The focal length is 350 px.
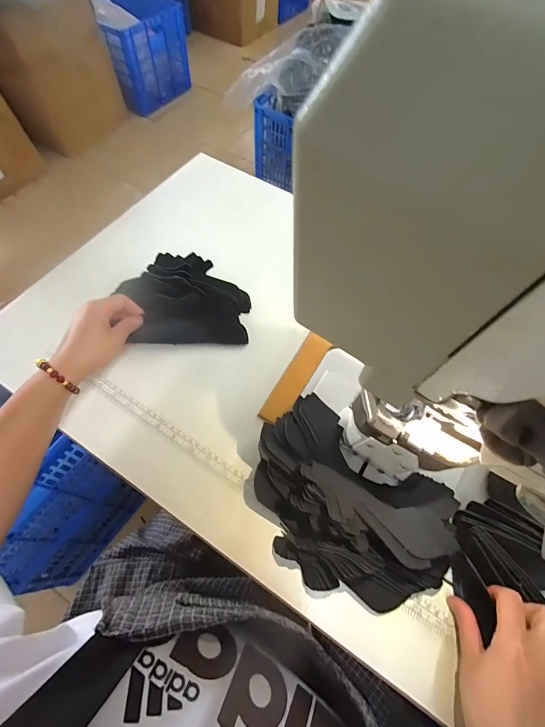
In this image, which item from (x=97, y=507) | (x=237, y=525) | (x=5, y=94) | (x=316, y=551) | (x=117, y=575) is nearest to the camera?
(x=316, y=551)

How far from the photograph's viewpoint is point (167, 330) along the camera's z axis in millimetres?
473

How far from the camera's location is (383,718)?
1.373 feet

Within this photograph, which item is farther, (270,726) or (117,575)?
(117,575)

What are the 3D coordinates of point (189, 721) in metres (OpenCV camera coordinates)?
(-0.050, 0.214, 0.208)

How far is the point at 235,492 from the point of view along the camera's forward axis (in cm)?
41.4

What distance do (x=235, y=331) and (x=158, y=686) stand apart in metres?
0.38

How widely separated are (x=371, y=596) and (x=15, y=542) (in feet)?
2.28

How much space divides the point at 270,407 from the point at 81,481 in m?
0.54

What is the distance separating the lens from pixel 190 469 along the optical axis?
41.9 centimetres

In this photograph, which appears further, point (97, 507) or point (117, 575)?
point (97, 507)

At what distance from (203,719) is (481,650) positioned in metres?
0.26

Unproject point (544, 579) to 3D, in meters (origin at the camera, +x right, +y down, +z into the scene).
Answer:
(0.281, 0.223, 0.361)

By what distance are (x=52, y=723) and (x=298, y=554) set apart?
0.23m

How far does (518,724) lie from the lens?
10.71 inches

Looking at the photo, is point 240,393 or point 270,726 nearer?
point 270,726

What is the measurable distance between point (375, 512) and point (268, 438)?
0.13 meters

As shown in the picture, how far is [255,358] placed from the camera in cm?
49.0

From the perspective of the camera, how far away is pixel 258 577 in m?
0.37

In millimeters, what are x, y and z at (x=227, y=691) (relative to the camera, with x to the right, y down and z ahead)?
(-30, 219, 233)

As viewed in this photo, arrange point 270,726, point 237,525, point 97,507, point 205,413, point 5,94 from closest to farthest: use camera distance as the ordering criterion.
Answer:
1. point 270,726
2. point 237,525
3. point 205,413
4. point 97,507
5. point 5,94

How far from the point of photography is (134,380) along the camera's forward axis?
1.562 ft

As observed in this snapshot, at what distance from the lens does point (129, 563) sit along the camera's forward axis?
517 mm
